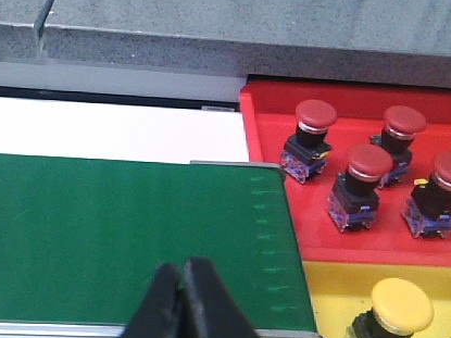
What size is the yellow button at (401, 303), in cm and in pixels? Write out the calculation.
Real size ≈ 3.6 cm
Edge pixels: (393, 278), (411, 333)
Size in pixels = √((411 − 393)² + (333 − 278)²) = 58 px
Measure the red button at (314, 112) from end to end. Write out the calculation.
Real size ≈ 3.6 cm
Edge pixels: (298, 106), (335, 121)
Size in pixels = √((335 − 298)² + (121 − 106)²) = 40 px
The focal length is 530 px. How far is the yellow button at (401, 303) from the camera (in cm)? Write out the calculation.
Distance from the camera = focal length × real size ÷ size in pixels = 530 × 3.6 ÷ 58 = 32.9 cm
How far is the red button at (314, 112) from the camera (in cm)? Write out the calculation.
Distance from the camera = focal length × real size ÷ size in pixels = 530 × 3.6 ÷ 40 = 47.7 cm
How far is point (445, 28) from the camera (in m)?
0.603
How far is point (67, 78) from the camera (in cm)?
59.6
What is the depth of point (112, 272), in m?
0.349
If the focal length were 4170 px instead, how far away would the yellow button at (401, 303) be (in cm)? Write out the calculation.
Distance from the camera = focal length × real size ÷ size in pixels = 4170 × 3.6 ÷ 58 = 258.8 cm
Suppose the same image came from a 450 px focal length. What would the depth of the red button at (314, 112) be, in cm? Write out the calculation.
Distance from the camera = focal length × real size ÷ size in pixels = 450 × 3.6 ÷ 40 = 40.5 cm
